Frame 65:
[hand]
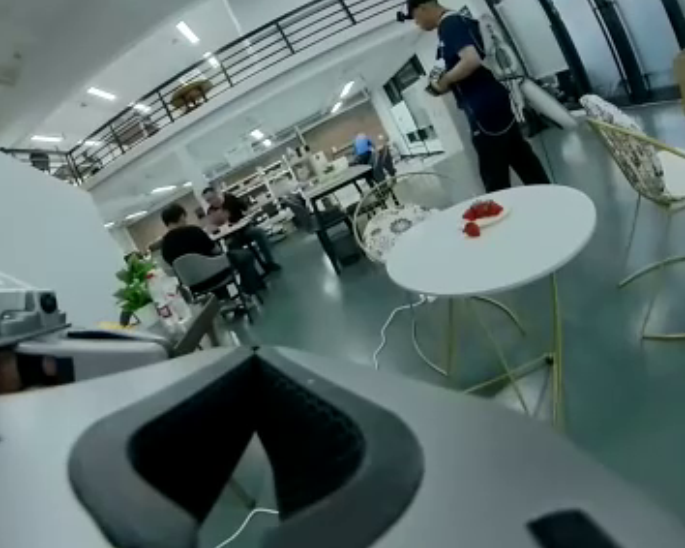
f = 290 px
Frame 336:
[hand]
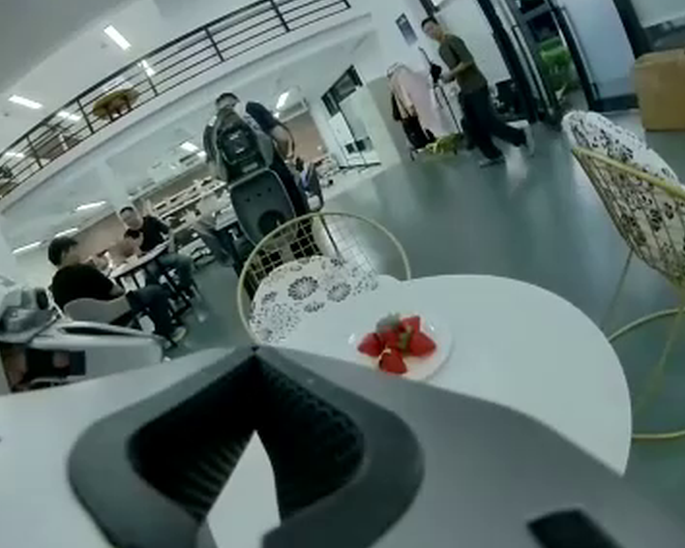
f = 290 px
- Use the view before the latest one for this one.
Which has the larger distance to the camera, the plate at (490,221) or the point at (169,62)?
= point at (169,62)
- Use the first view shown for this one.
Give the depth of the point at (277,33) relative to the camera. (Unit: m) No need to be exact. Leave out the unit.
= 4.0
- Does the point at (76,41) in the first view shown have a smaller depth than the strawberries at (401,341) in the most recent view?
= No
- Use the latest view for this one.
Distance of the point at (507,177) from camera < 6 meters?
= Yes
